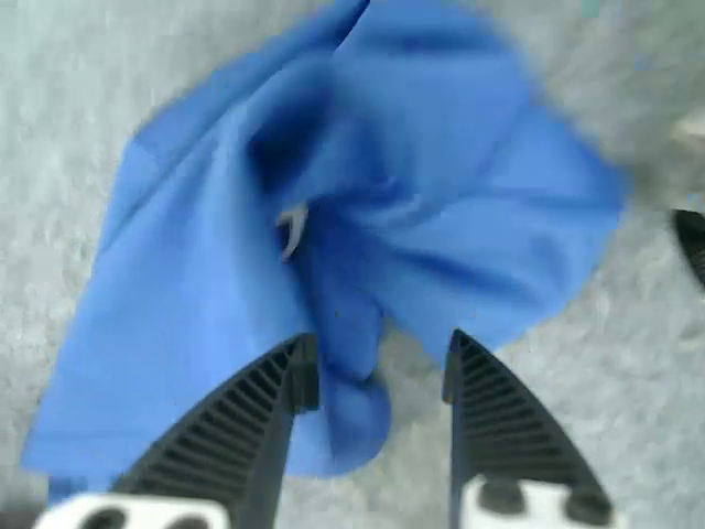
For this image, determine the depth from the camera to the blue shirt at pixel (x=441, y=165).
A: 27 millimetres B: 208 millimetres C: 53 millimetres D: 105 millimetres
B
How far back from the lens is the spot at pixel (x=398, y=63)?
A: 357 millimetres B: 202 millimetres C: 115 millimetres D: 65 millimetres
B
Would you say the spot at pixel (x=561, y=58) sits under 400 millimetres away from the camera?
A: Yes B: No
A
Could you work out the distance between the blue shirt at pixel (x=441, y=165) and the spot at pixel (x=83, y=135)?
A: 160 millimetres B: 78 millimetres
A
